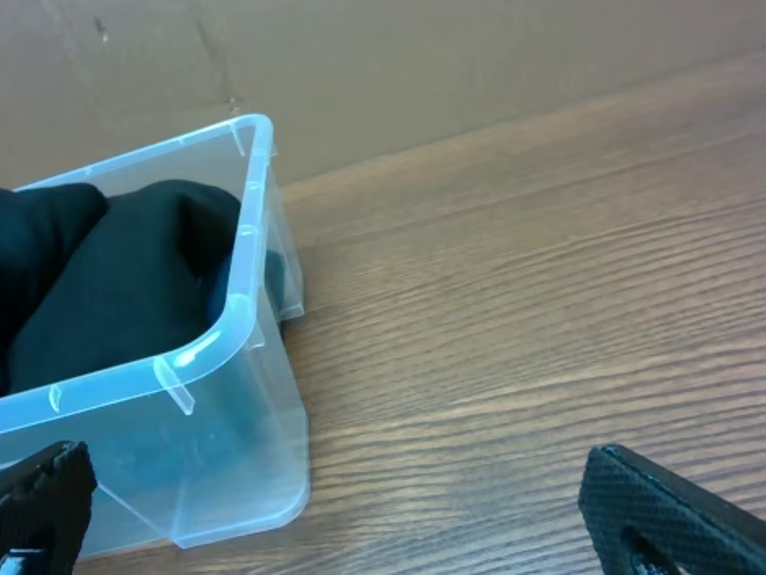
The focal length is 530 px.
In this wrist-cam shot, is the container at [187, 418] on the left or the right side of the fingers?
left
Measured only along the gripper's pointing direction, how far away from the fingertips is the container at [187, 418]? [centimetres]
9.2 cm
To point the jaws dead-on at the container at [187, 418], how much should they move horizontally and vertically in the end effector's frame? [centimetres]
left: 5.9 cm, down: 6.3 cm
